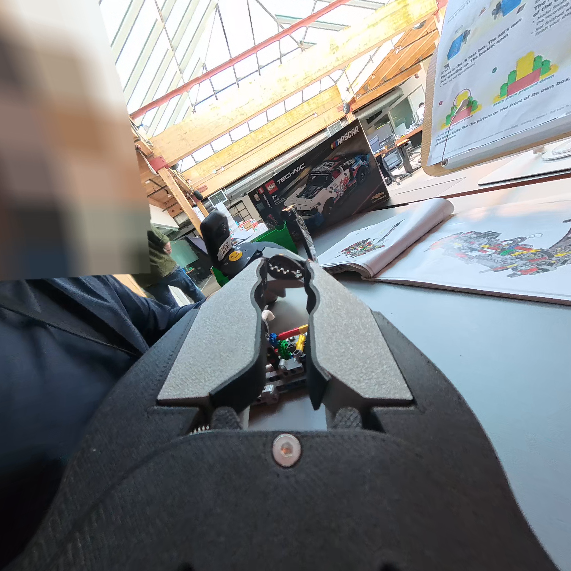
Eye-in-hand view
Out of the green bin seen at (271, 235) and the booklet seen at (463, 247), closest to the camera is the booklet.
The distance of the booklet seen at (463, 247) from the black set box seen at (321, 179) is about 26in.
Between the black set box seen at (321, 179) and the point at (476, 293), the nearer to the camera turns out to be the point at (476, 293).
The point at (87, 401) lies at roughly 10in from the camera.
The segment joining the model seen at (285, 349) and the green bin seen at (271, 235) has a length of 22in.
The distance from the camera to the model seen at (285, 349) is 10in.
